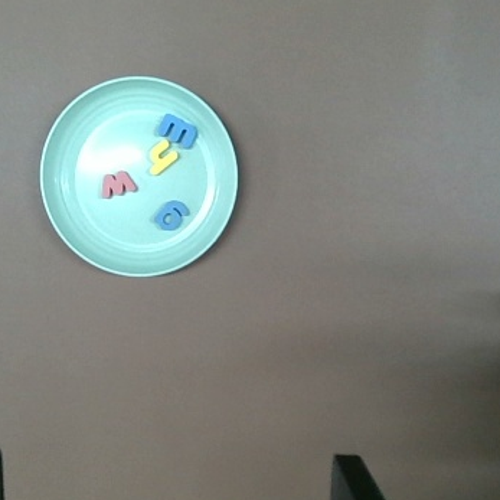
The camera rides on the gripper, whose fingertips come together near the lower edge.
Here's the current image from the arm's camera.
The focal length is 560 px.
fingertips to the round mint green plate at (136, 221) along approach axis (centimetres): 43
the round mint green plate left/right of gripper: left
Wrist image vertical direction from the gripper's centerline for the round mint green plate: up
